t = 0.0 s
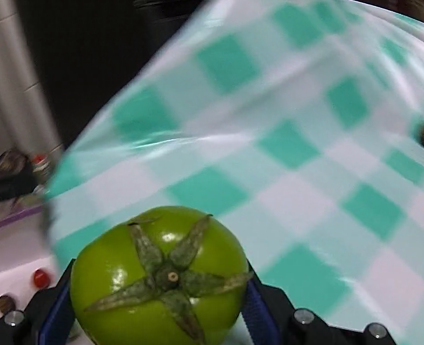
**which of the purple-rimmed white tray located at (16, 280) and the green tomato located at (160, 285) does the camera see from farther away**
The purple-rimmed white tray

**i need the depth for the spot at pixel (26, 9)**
56.1 centimetres

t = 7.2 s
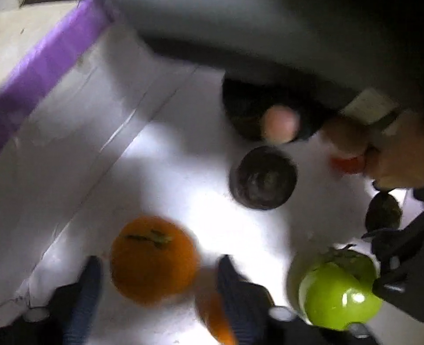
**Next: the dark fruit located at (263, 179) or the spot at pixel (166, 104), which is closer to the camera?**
The dark fruit located at (263, 179)

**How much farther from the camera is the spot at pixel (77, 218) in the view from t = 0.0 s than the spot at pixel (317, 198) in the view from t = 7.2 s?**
4.6 centimetres

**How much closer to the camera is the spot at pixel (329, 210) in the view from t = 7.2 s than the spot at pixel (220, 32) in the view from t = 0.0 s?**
10.0 centimetres

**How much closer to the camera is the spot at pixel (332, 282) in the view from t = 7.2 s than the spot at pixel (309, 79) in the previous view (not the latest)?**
16.7 centimetres

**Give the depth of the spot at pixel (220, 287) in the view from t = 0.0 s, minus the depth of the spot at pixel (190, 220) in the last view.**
-7.3 centimetres

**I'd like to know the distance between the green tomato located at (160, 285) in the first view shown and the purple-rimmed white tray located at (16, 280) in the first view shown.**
46.9 centimetres

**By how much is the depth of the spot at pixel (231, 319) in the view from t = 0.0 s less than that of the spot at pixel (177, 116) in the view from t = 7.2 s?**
8.3 centimetres

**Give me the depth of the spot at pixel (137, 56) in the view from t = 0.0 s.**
53.4 centimetres

